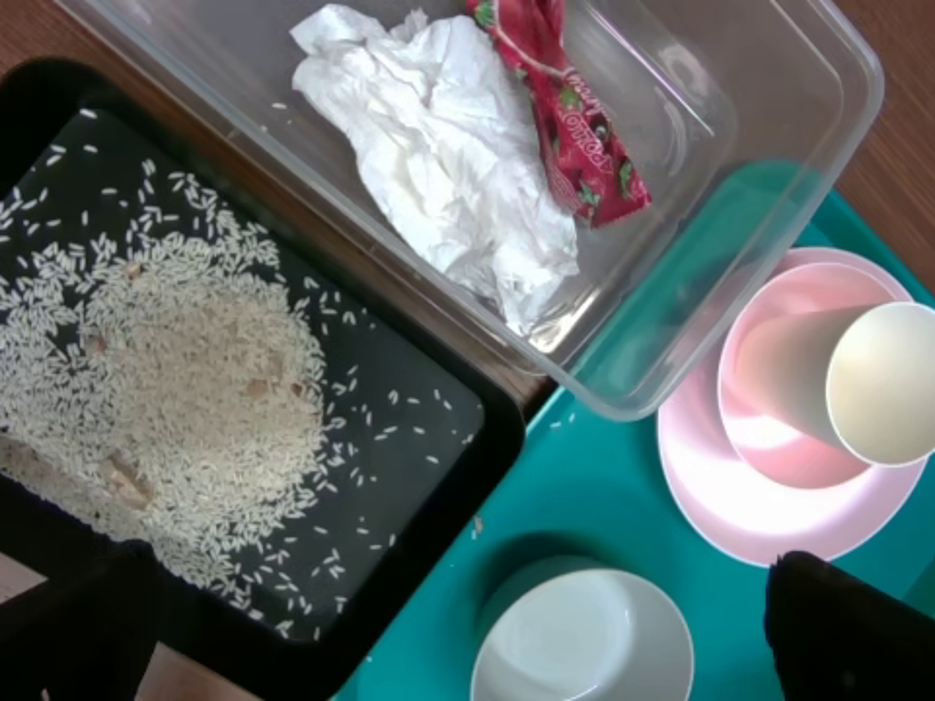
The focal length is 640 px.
Query: What is the distance that the fingertips are from the teal tray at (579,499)?
Result: about 277 mm
Query: Distance from the end of the fingers to the red snack wrapper, please.
Result: about 230 mm
